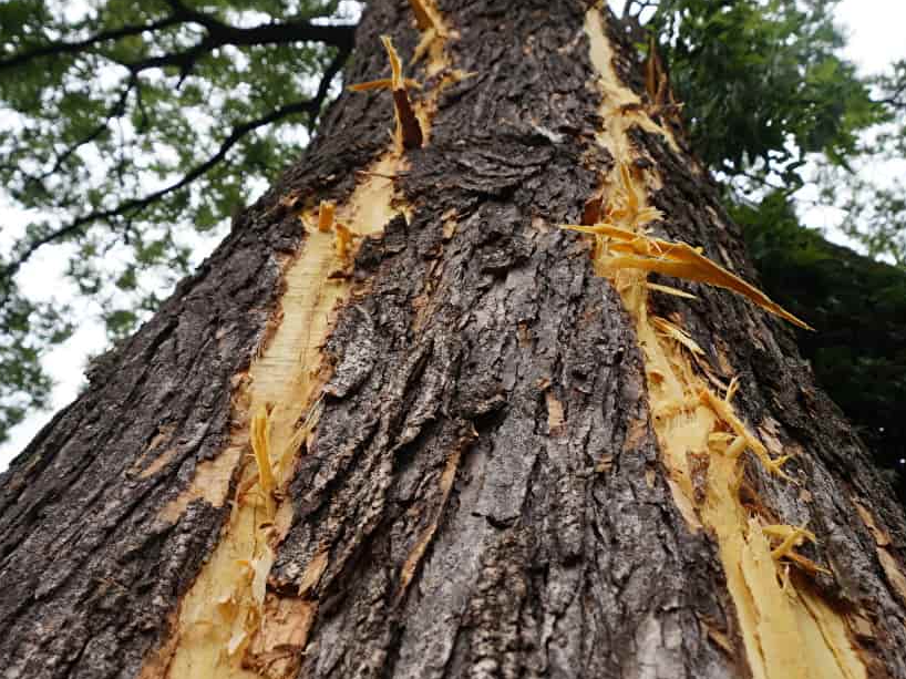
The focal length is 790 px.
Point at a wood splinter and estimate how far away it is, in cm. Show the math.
Location: (400, 100)
Opposite edges: (380, 37), (414, 147)
Size in pixels = √((414 − 380)² + (147 − 37)²) = 115 px
Actual size ≈ 18.4 cm
Depth = focal length × actual size / size in pixels = 790 × 18.4 / 115 = 126.4 cm
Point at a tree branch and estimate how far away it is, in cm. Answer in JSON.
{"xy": [156, 194], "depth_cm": 312.5}
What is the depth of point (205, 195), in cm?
335.4
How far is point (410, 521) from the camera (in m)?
0.828
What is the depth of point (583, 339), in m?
0.946
